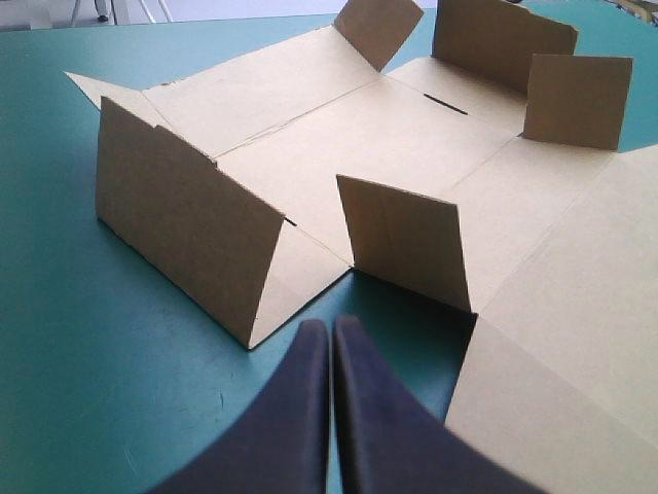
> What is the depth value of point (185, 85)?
563 millimeters
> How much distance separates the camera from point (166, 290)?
352 millimeters
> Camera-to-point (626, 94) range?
502 millimeters
